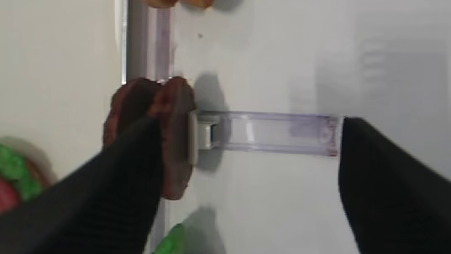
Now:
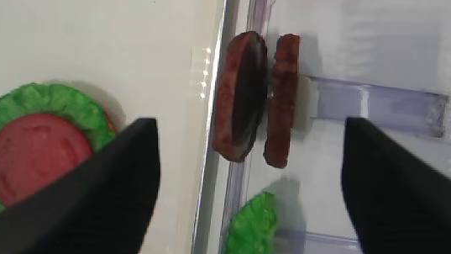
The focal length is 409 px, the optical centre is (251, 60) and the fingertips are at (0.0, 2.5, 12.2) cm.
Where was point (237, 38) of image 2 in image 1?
[124, 86]
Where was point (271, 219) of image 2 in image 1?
[185, 250]
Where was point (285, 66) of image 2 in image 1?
[158, 107]
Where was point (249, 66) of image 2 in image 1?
[138, 109]
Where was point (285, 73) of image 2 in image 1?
[157, 114]
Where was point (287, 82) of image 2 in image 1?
[161, 122]
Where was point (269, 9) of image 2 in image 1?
[172, 54]
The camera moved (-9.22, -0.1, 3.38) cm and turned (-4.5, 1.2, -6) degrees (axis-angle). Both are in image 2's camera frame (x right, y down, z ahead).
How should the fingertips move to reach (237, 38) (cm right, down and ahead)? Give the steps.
Same point in image 1: (124, 86)
Lens distortion: small
With the camera's turn undone = (124, 86) rotated by (4.5, -1.2, 6) degrees = (114, 40)
Shift in x = 114 - 237 = -123 px
Pixels from centre = 114 - 251 = -137 px
Depth = (focal length * move right - pixels from centre * move ahead) / shift = (409 * (-9.22) - (-137) * 3.38) / (-123) = (-3770.98 - (-463.06)) / (-123) = -3307.92 / (-123) = 26.9 cm
Right of the camera = (x - centre x) * depth / focal length = (237 - 251) * 26.9 / 409 = -0.9 cm
Down from the camera = (y - centre y) * depth / focal length = (38 - 60) * 26.9 / 409 = -1.4 cm
Offset = (right, down, depth) - fingertips = (-0.9, -1.4, 26.9) - (0.0, 2.5, 12.2) = (-0.9, -3.9, 14.7) cm
Between the fingers? no
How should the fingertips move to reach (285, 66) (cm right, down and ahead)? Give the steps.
Same point in image 1: (158, 107)
Lens distortion: small
With the camera's turn undone = (158, 107) rotated by (4.5, -1.2, 6) degrees = (147, 64)
Shift in x = 147 - 285 = -138 px
Pixels from centre = 147 - 251 = -104 px
Depth = (focal length * move right - pixels from centre * move ahead) / shift = (409 * (-9.22) - (-104) * 3.38) / (-138) = (-3770.98 - (-351.52)) / (-138) = -3419.46 / (-138) = 24.8 cm
Right of the camera = (x - centre x) * depth / focal length = (285 - 251) * 24.8 / 409 = 2.1 cm
Down from the camera = (y - centre y) * depth / focal length = (66 - 60) * 24.8 / 409 = 0.4 cm
Offset = (right, down, depth) - fingertips = (2.1, 0.4, 24.8) - (0.0, 2.5, 12.2) = (2.1, -2.1, 12.6) cm
Between the fingers? no
